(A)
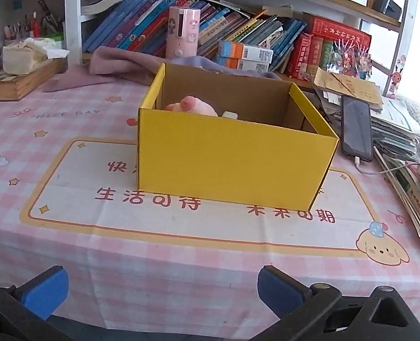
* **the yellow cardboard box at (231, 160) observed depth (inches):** 14.0
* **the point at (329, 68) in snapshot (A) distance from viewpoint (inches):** 30.9
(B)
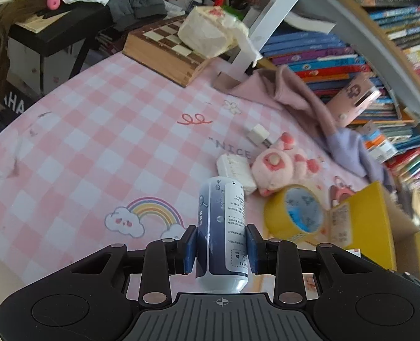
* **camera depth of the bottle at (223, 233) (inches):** 5.1
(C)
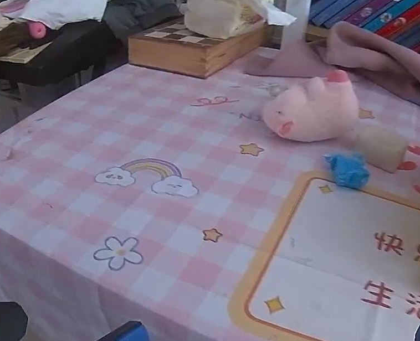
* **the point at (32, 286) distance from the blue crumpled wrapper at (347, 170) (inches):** 12.9
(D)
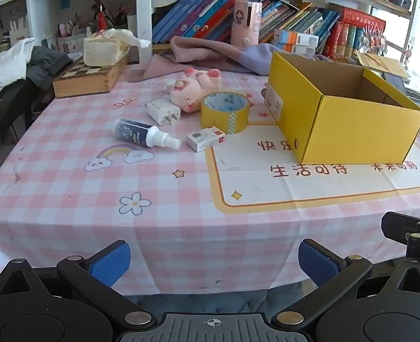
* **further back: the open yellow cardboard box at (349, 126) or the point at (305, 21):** point at (305, 21)
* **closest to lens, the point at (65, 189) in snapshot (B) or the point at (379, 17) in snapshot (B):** point at (65, 189) in snapshot (B)
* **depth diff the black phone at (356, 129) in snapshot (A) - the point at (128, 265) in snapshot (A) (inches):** 11.2
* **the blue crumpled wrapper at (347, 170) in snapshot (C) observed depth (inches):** 15.8
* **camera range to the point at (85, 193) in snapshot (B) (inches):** 8.7
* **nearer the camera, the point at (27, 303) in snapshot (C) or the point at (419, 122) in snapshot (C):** point at (27, 303) in snapshot (C)
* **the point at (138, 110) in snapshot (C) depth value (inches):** 20.9
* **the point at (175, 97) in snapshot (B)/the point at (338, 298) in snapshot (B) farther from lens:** point at (175, 97) in snapshot (B)
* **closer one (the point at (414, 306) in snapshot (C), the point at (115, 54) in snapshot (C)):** point at (414, 306) in snapshot (C)
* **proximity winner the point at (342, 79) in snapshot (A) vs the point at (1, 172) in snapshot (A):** point at (1, 172) in snapshot (A)
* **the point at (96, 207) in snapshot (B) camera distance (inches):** 8.6
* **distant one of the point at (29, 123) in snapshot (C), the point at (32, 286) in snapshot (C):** point at (29, 123) in snapshot (C)
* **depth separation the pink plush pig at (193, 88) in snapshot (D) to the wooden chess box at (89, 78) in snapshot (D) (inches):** 3.1
